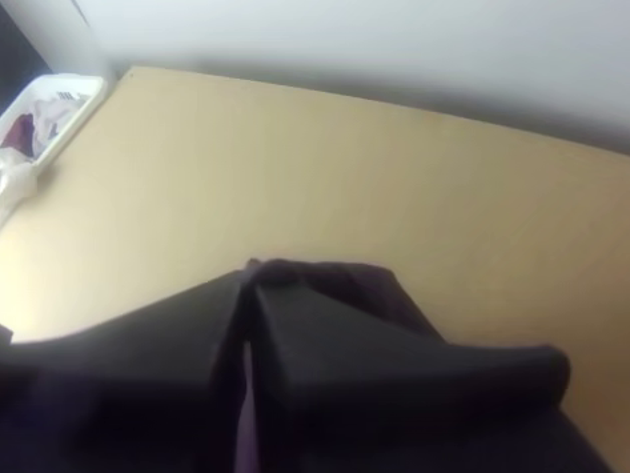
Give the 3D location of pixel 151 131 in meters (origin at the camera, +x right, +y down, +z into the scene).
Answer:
(-0.260, -0.165, 0.682)

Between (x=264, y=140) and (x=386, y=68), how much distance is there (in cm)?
23.8

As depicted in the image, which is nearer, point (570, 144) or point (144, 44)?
point (570, 144)

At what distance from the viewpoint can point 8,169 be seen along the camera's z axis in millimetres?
664

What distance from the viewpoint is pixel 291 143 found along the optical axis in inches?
23.04

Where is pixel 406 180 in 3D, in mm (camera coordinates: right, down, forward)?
(104, -61, 509)

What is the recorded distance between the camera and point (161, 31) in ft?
2.882

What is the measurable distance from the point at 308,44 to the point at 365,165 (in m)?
0.302

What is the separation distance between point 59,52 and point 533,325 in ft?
5.015

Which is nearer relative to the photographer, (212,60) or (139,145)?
(139,145)

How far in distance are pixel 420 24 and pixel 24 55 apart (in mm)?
1497

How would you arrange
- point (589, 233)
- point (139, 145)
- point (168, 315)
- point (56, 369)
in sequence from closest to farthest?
point (56, 369) < point (168, 315) < point (589, 233) < point (139, 145)

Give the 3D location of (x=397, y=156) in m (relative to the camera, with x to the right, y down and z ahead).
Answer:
(0.098, -0.092, 0.528)

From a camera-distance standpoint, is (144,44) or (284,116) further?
(144,44)

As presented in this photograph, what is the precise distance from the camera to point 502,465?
0.040 m

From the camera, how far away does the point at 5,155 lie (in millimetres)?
795

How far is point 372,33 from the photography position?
627 mm

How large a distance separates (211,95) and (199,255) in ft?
0.957

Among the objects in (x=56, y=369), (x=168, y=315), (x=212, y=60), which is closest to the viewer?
(x=56, y=369)

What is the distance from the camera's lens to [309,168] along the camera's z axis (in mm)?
556

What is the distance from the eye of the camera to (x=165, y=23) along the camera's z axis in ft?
2.770

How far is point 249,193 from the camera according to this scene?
0.561 metres

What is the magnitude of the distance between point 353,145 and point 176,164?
0.836 feet
